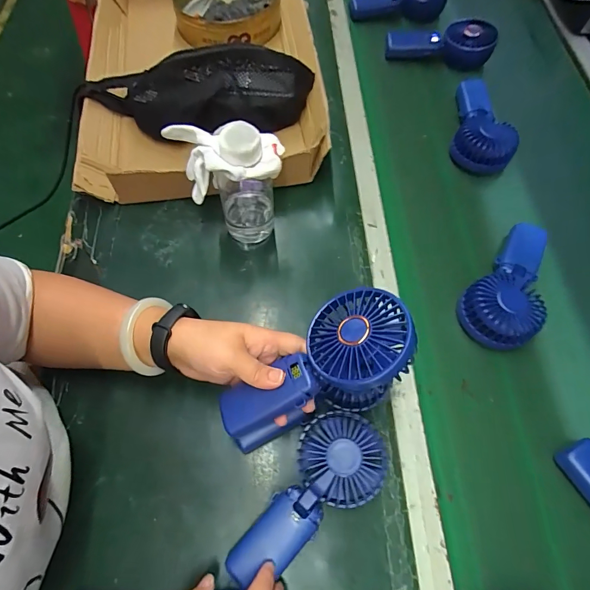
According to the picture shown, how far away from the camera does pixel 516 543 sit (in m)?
0.36

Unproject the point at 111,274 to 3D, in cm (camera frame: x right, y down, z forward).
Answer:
(-24.2, -2.6, 47.1)

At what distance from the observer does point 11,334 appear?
1.039 feet

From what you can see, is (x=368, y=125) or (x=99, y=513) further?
(x=368, y=125)

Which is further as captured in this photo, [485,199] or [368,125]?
[368,125]

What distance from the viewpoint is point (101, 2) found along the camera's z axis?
646 mm

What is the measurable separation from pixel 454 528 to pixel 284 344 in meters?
0.25

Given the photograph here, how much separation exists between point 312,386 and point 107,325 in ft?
0.66

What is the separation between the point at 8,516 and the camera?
209 millimetres

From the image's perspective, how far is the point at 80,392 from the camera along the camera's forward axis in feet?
1.31

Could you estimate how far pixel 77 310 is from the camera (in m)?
0.35

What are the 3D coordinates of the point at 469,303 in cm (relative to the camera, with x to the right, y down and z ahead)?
(20.4, 1.2, 44.6)

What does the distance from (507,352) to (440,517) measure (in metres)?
0.20

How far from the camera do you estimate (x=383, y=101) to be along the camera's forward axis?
66.7 centimetres

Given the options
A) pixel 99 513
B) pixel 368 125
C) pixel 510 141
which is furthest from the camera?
pixel 368 125

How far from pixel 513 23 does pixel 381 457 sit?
0.94 meters

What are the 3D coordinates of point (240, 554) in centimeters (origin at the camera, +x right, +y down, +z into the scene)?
(-4.9, 23.2, 31.5)

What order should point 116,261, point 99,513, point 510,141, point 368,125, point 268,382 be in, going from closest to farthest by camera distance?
1. point 268,382
2. point 99,513
3. point 116,261
4. point 510,141
5. point 368,125

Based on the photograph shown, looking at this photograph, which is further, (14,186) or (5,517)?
(14,186)

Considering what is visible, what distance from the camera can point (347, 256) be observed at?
0.49m

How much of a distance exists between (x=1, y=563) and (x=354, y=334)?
0.27 m

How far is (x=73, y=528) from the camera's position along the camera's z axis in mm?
335

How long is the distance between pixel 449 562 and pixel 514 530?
7.4cm
